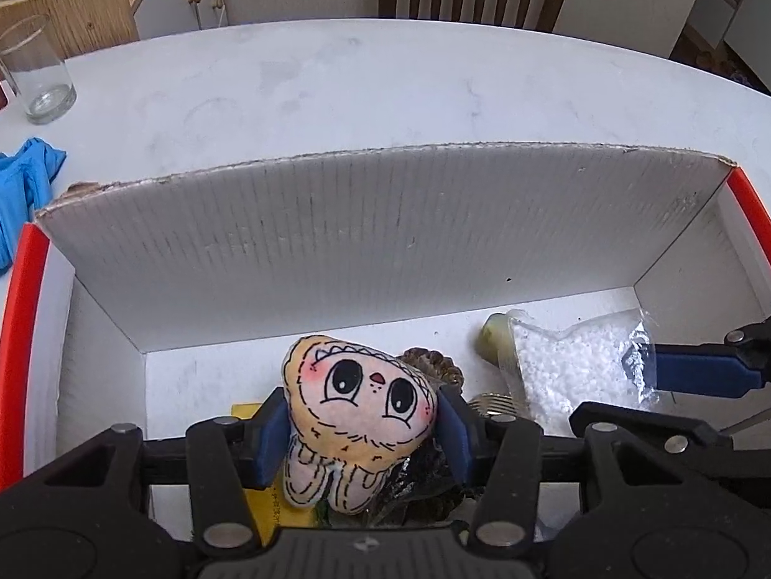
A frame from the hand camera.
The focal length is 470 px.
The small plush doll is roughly forty-three millimetres across.
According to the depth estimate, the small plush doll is one hundred thirty-three millimetres from the camera.
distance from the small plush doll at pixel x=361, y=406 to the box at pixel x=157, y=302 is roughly ninety-nine millimetres
